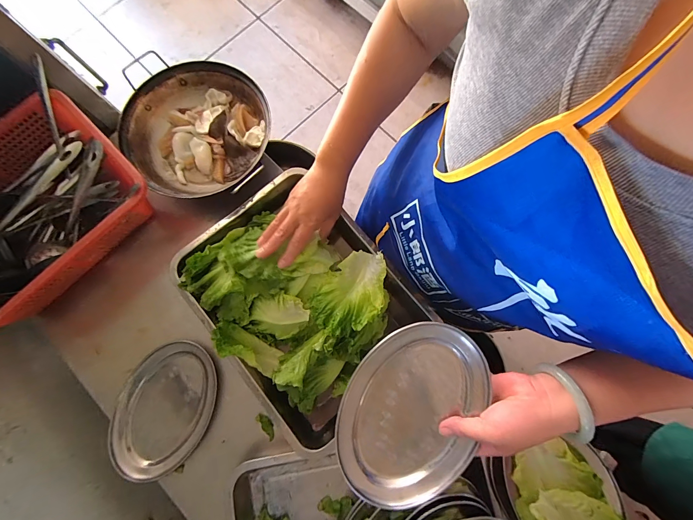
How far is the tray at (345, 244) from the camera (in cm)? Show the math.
Edges: (172, 259), (331, 440)
Real size ≈ 38.9 cm
Size in pixels = sqrt((331 - 172)^2 + (440 - 259)^2) = 241 px
Focal length ≈ 310 px
Depth = focal length * real size / size in pixels = 310 * 38.9 / 241 = 50.0 cm
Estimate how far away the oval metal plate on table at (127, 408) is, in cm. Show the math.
Edges: (197, 343), (129, 481)
Real size ≈ 24.9 cm
Size in pixels = sqrt((197 - 129)^2 + (481 - 343)^2) = 154 px
Depth = focal length * real size / size in pixels = 310 * 24.9 / 154 = 50.1 cm
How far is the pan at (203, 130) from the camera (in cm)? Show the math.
Edges: (117, 129), (270, 129)
Real size ≈ 27.4 cm
Size in pixels = 270 - 117 = 153 px
Depth = focal length * real size / size in pixels = 310 * 27.4 / 153 = 55.5 cm
